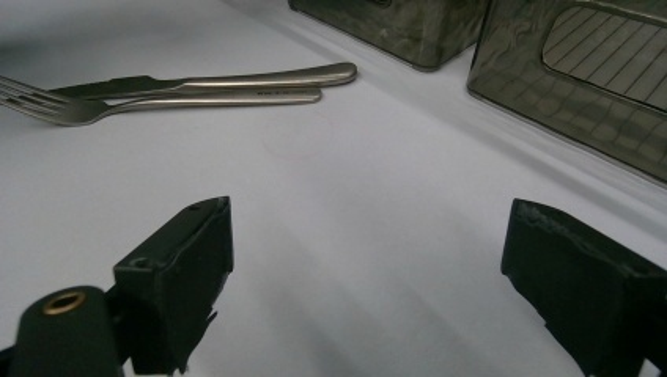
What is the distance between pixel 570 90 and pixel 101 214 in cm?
22.7

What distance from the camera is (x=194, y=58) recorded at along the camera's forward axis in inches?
9.58

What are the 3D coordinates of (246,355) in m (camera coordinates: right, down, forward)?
(-0.030, 0.058, 0.117)

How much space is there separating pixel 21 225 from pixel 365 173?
16.3 centimetres

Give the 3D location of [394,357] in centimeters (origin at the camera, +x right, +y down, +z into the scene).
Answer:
(2.0, 5.6, 11.4)

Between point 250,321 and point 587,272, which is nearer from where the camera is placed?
point 587,272

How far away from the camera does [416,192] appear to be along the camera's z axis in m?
0.157

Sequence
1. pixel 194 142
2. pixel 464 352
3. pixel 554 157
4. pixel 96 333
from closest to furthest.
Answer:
pixel 96 333 < pixel 464 352 < pixel 554 157 < pixel 194 142

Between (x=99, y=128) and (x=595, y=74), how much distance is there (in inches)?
11.63

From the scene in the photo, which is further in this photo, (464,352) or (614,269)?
(464,352)

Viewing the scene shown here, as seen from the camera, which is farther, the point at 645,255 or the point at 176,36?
the point at 176,36

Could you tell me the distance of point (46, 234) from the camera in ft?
0.505

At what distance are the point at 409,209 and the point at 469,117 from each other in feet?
0.238

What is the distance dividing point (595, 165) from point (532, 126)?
0.035 meters

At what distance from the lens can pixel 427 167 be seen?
0.544 ft

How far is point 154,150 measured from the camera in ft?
0.610

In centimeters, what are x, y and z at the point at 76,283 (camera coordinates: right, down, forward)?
(-10.4, 3.9, 13.8)

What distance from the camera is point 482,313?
121 mm

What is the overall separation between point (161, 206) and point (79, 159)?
66 millimetres

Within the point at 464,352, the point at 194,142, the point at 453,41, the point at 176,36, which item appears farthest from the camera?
the point at 176,36

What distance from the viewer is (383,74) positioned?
8.54 inches

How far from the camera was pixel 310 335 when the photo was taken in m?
0.120

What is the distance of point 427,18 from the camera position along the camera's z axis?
19.1cm
